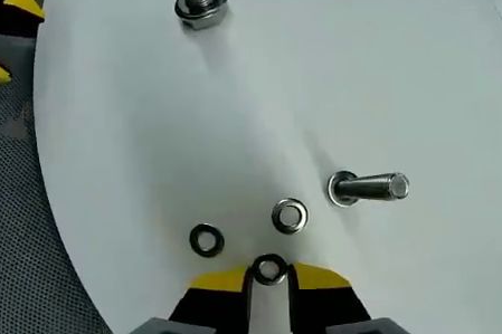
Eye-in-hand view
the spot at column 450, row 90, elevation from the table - 0.0 cm
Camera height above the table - 13.0 cm
